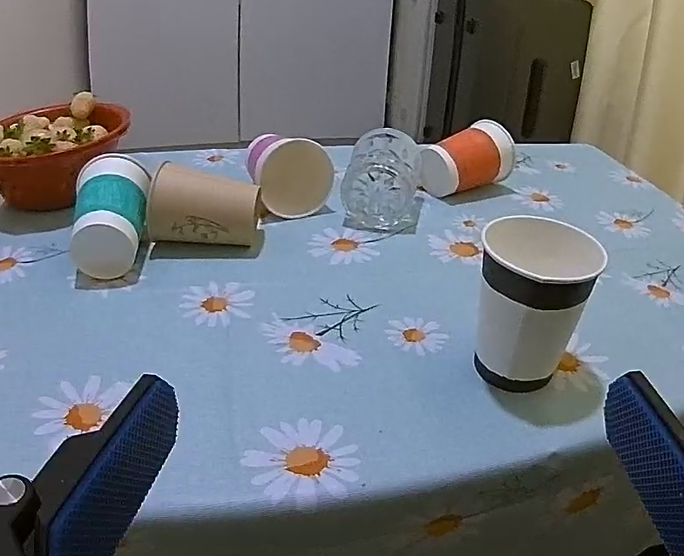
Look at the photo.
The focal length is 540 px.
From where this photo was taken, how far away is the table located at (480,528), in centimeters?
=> 29.6
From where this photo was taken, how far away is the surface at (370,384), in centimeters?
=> 32.3
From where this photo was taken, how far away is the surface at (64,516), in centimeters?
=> 7.0
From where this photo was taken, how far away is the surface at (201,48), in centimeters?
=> 157.4
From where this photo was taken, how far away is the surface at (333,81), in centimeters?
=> 172.5
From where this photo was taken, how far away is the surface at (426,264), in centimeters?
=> 44.6
